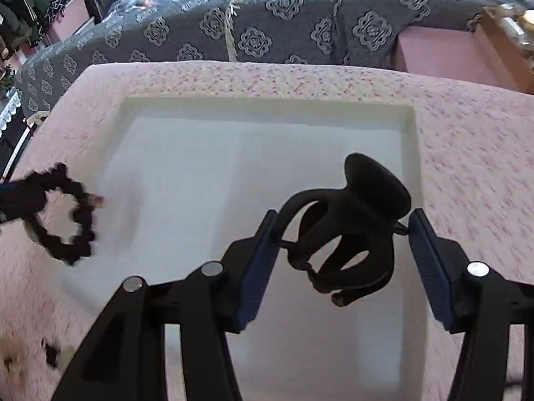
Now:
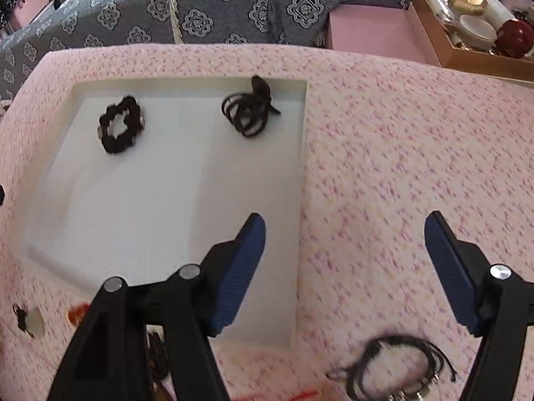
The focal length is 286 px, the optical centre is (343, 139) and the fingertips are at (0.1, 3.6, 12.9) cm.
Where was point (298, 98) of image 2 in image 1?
[396, 126]
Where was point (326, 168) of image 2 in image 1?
[437, 205]
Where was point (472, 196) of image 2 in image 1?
out of view
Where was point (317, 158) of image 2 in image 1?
[426, 195]
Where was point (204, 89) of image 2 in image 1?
[281, 112]
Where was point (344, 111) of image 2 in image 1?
[447, 141]
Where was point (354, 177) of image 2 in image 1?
[466, 214]
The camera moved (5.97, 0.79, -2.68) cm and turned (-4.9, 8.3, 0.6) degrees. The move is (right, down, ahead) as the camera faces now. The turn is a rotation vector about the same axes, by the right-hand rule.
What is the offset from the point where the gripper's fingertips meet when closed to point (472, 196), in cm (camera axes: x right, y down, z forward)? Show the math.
Same point in image 1: out of view, so can't triangulate
Depth ~ 25.6 cm
Right of the camera ~ 12.6 cm
Down from the camera ~ 5.6 cm
Offset = (right, down, depth) - fingertips = (12.6, 5.6, 25.6) - (0.1, 3.6, 12.9) = (12.5, 2.0, 12.7) cm
Is that point where the fingertips would close? no
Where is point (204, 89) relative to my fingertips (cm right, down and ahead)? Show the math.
Same point in image 1: (281, 112)
Lens distortion: too large to triangulate
Depth ~ 27.7 cm
Right of the camera ~ -15.0 cm
Down from the camera ~ -5.3 cm
Offset = (right, down, depth) - fingertips = (-15.0, -5.3, 27.7) - (0.1, 3.6, 12.9) = (-15.1, -8.9, 14.8) cm
Is that point where the fingertips would close? no
